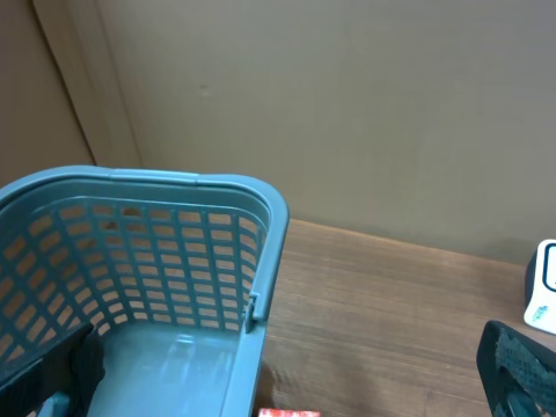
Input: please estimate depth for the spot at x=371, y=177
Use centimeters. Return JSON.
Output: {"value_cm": 67.3}
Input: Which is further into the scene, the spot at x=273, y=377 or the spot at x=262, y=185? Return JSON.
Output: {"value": "spot at x=273, y=377"}
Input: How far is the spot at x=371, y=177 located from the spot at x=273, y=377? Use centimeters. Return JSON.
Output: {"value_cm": 37.1}
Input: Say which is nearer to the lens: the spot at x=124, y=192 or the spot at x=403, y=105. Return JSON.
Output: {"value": "spot at x=124, y=192"}
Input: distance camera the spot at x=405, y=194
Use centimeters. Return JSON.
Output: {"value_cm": 66.8}
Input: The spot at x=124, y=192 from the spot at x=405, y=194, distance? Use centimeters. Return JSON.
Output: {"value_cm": 47.1}
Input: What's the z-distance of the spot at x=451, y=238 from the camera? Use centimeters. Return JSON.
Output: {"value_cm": 69.1}
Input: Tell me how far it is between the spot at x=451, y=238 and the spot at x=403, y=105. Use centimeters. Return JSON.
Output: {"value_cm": 27.7}
